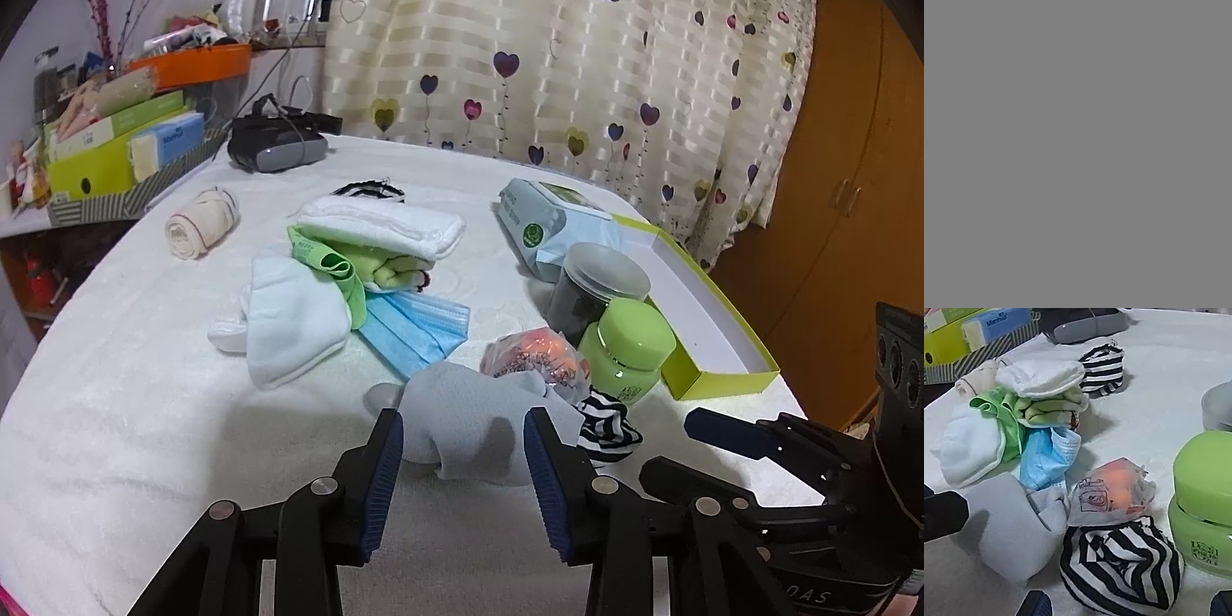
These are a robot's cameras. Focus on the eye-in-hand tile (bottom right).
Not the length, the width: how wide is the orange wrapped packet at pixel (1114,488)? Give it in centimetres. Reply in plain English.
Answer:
It measures about 5 cm.
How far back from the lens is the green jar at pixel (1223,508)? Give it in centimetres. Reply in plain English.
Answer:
The green jar at pixel (1223,508) sits about 14 cm away.
